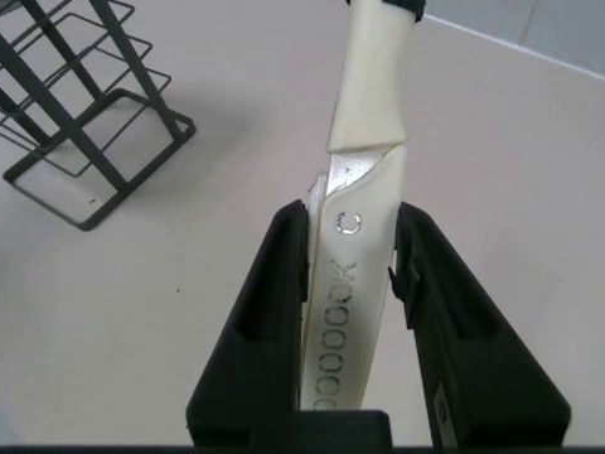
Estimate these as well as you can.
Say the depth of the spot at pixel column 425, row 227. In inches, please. Close to 4.1 in.
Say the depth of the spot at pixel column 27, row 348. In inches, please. Close to 12.0 in.
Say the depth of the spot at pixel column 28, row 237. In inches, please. Close to 14.0 in.
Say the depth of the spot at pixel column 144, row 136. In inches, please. Close to 15.9 in.
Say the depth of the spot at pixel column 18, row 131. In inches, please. Close to 16.7 in.
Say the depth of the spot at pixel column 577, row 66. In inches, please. Close to 17.1 in.
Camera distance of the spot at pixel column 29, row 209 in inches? It's roughly 14.6 in from the lens.
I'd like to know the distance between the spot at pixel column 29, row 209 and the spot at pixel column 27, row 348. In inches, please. Approximately 5.0 in.
